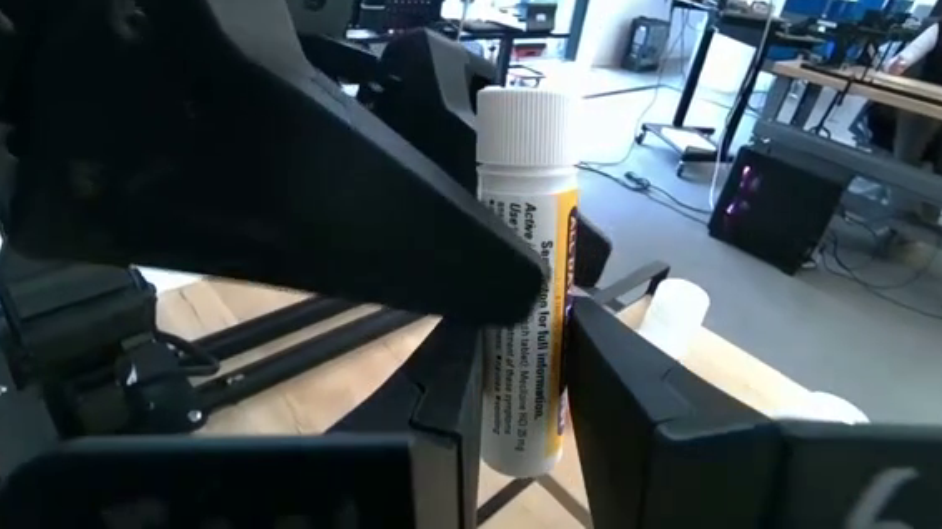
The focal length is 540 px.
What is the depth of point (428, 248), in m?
0.09
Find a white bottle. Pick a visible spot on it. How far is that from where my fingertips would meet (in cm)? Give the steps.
Where the fingertips would meet: at (524, 321), depth ~ 10.9 cm
White bottle: at (525, 140), depth ~ 9.0 cm
Forward = object depth - fingertip depth = 9.0 - 10.9 = -1.9 cm
Right of the fingertips ~ -0.2 cm
Down from the fingertips ~ -3.3 cm
Distance = sqrt(forward**2 + right**2 + down**2) = sqrt((-1.9)**2 + (-0.2)**2 + (-3.3)**2) = 3.8 cm
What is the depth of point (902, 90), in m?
2.22
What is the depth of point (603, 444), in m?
0.08
